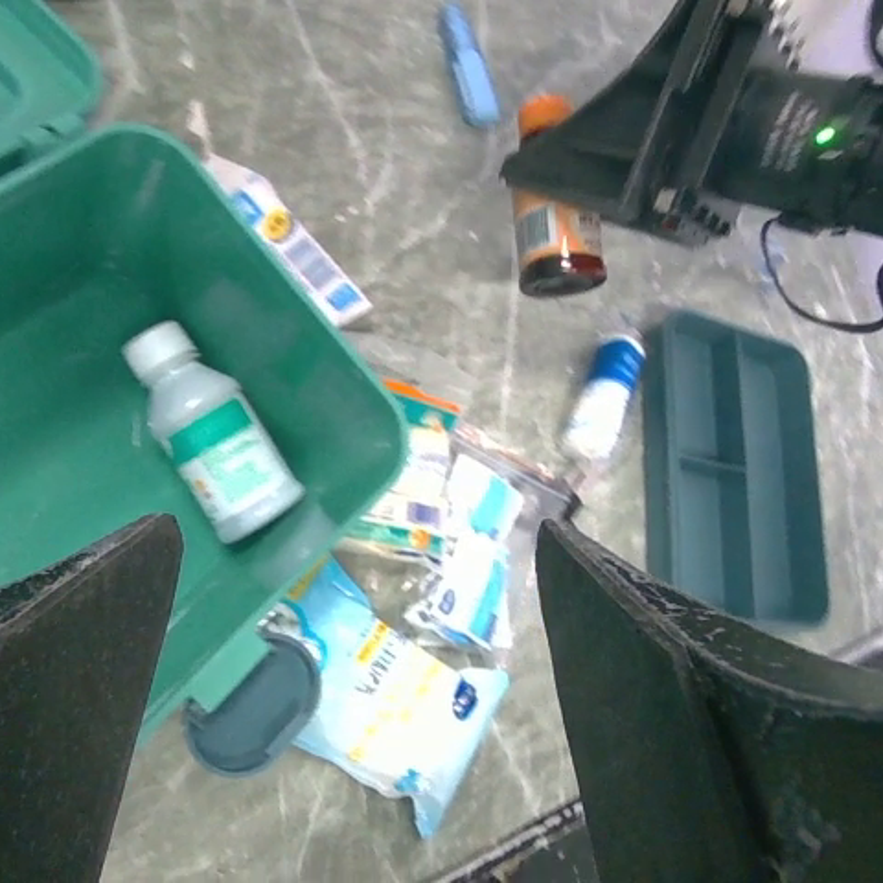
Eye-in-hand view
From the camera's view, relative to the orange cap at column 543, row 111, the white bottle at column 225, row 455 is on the left.
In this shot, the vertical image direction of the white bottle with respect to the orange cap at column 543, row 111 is down.
